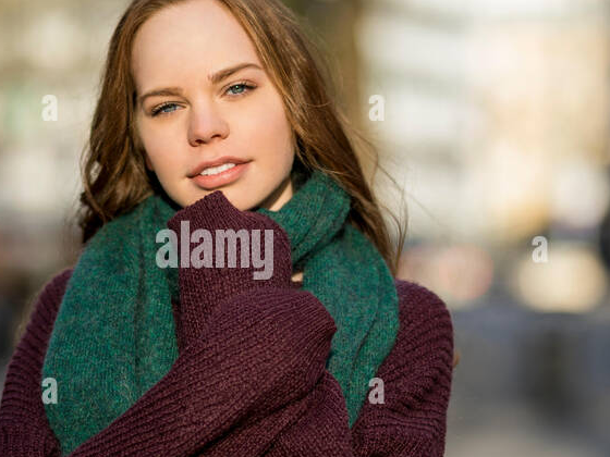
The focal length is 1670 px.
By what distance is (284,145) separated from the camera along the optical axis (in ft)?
8.06

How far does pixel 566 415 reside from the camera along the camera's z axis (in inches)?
793

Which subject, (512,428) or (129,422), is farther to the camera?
(512,428)

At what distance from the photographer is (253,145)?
2409 mm

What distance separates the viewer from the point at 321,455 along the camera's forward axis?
2212 mm

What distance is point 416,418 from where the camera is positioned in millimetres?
2397

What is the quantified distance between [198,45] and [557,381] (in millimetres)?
19003

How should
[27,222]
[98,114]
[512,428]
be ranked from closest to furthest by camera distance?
[98,114]
[512,428]
[27,222]

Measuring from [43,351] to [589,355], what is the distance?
3104 cm

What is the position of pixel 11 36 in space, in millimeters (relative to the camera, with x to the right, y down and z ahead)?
(-5952, -3901, 33774)

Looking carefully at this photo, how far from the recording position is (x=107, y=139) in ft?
8.40

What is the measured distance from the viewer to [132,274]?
8.04ft

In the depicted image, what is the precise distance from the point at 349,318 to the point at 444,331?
0.68 ft

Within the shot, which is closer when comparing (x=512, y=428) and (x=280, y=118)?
(x=280, y=118)

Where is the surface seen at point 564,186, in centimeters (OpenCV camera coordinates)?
(1196, -191, 7792)

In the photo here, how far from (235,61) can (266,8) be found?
0.36 feet

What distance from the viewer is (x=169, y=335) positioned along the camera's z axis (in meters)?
2.39

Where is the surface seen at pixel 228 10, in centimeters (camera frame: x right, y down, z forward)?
(-11, -32, 243)

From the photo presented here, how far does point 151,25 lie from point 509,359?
29.8 metres

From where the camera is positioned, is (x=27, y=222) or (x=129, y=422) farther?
(x=27, y=222)

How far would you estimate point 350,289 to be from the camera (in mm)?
2445

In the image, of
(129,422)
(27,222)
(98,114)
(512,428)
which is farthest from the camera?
(27,222)

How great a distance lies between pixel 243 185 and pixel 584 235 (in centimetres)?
5551
